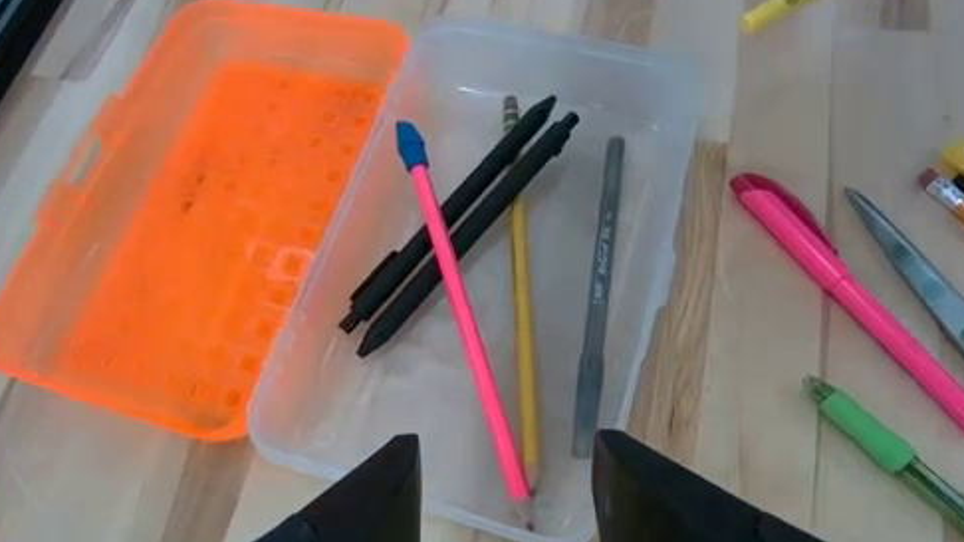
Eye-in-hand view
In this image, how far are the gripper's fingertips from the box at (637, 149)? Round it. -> 9 in
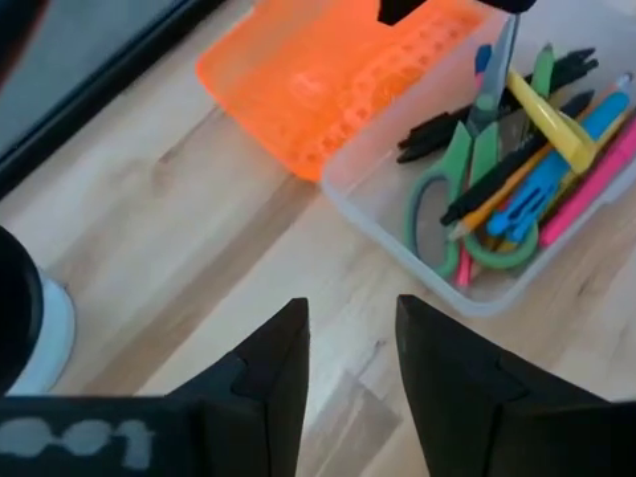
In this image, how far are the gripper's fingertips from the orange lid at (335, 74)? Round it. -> 11 in
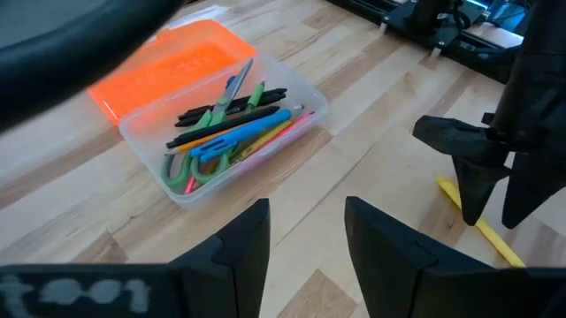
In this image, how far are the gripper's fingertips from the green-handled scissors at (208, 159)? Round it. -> 8 in
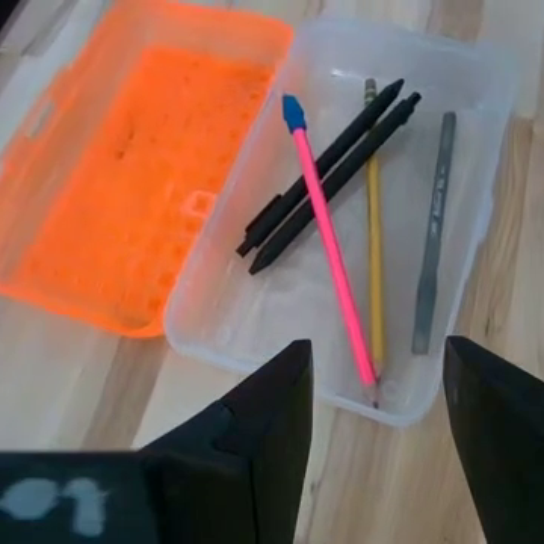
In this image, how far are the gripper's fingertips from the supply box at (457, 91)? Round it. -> 10 in
